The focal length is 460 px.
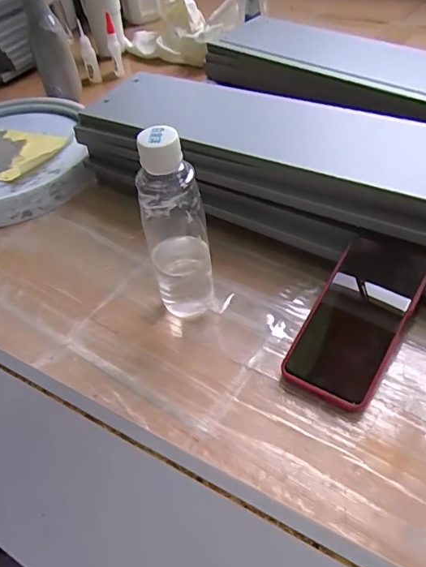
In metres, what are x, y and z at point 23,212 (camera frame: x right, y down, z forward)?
(-0.252, -0.092, 0.612)

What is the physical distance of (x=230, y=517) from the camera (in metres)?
0.323

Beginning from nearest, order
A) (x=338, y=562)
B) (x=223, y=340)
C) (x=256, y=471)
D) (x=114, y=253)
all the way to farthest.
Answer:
1. (x=338, y=562)
2. (x=256, y=471)
3. (x=223, y=340)
4. (x=114, y=253)

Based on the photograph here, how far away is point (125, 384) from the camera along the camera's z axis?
42.5cm

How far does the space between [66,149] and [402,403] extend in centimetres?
56.1

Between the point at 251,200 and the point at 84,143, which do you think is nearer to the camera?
the point at 251,200

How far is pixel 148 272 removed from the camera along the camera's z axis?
20.73 inches

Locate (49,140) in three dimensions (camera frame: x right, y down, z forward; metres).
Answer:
(-0.248, -0.215, 0.710)

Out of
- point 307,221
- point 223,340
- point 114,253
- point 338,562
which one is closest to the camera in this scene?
point 338,562

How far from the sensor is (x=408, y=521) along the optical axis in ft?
1.059

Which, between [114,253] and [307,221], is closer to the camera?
[307,221]

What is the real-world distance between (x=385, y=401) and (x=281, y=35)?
26.13 inches

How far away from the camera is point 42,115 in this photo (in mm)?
782

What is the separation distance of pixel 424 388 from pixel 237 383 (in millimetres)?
164

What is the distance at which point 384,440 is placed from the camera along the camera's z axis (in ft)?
1.205

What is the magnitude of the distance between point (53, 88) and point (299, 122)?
0.450 meters

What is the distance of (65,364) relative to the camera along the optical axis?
1.461ft

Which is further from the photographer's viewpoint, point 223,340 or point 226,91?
point 226,91

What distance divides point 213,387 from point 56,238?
304 mm

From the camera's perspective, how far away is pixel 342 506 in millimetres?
332

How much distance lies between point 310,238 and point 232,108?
25.0cm

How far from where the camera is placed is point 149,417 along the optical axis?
40.0cm

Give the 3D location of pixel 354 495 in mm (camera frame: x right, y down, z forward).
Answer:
(108, 162, 339)
